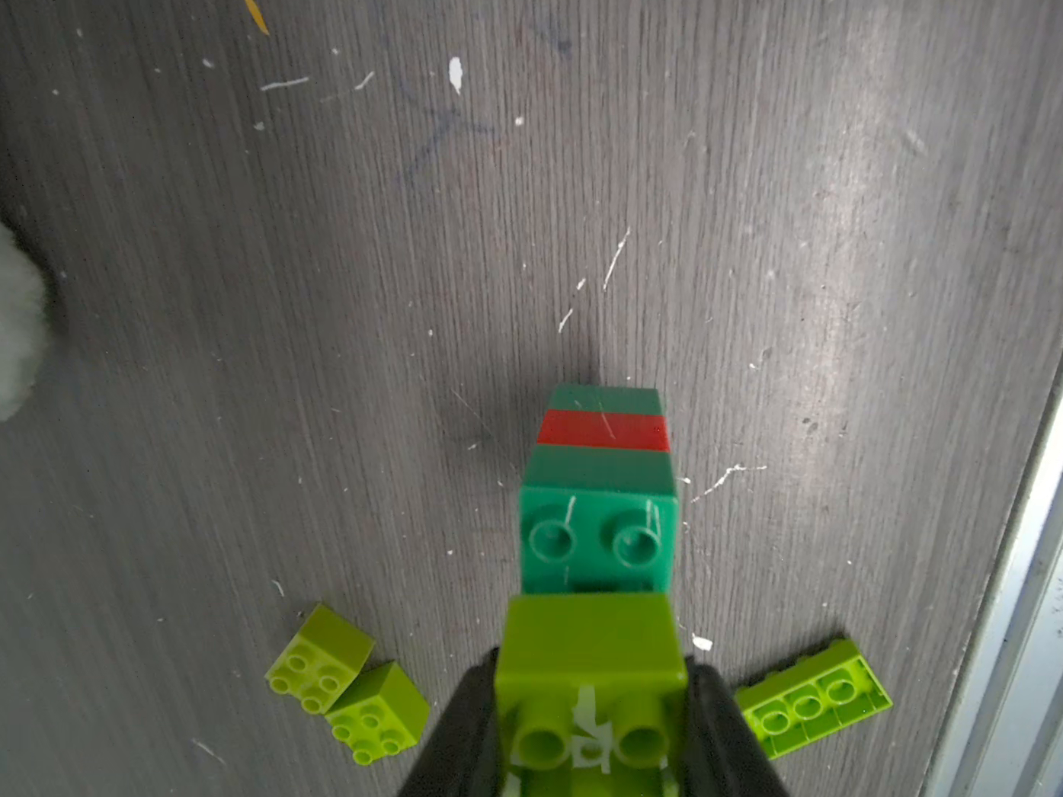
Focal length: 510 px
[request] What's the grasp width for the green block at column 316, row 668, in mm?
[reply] 31
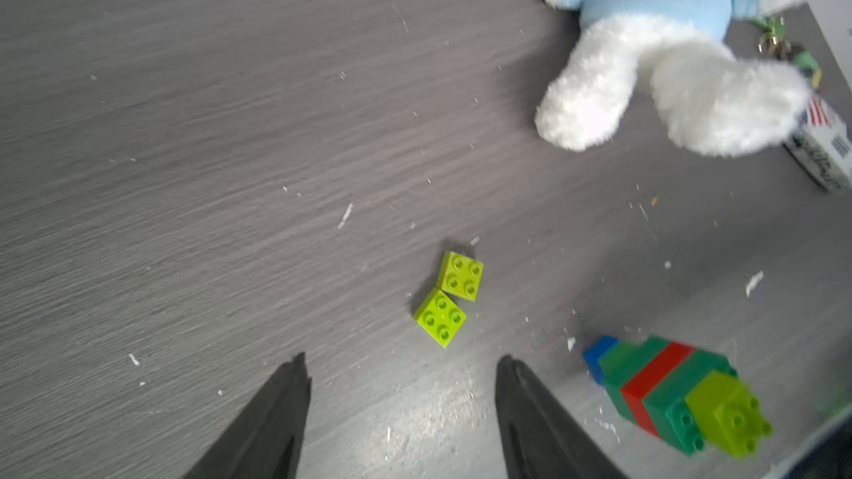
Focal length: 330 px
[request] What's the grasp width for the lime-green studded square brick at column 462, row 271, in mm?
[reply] 36
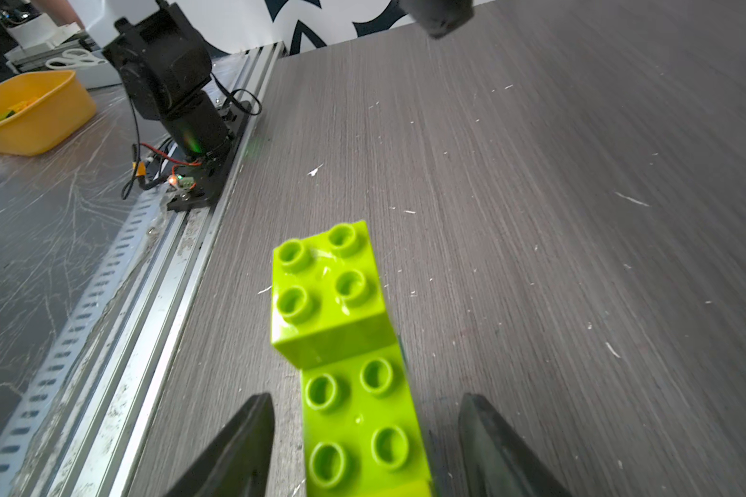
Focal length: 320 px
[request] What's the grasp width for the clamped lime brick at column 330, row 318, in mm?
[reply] 30
